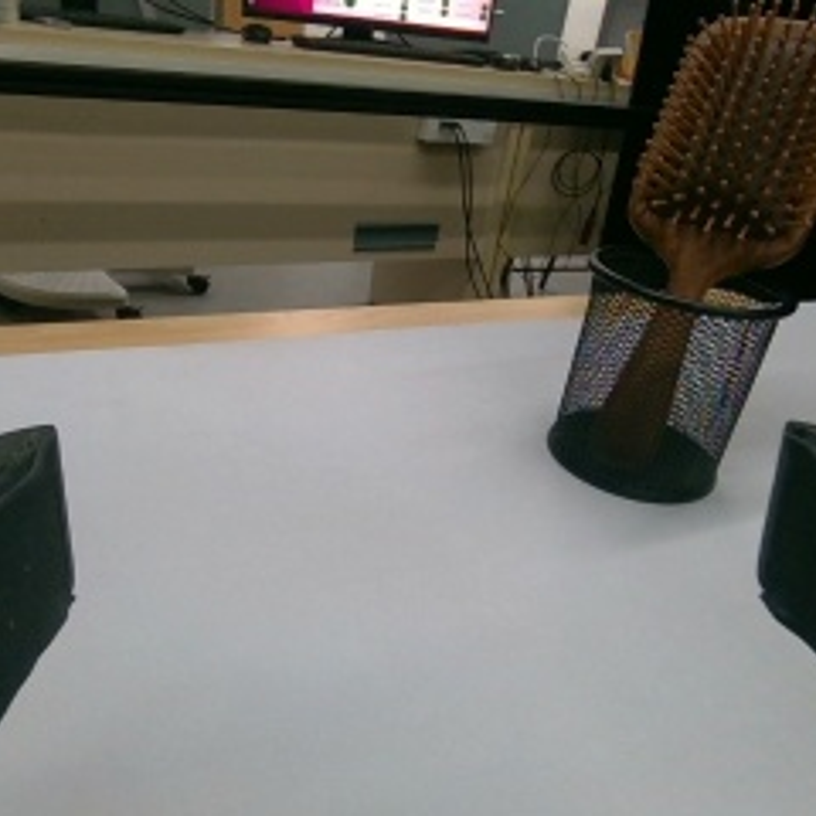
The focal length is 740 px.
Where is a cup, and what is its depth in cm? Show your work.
Position in the image: (671, 351)
Opposite edges: (576, 355), (742, 406)
Size in the image = sqrt((742 - 576)^2 + (406 - 355)^2) = 174 px
True size: about 7.4 cm
Depth = focal length * true size / size in the image = 740 * 7.4 / 174 = 31.5 cm
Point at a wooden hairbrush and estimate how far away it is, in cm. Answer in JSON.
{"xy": [776, 69], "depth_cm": 33.4}
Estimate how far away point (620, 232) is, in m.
1.635
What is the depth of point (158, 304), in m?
2.108
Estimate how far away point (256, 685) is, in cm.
22.9
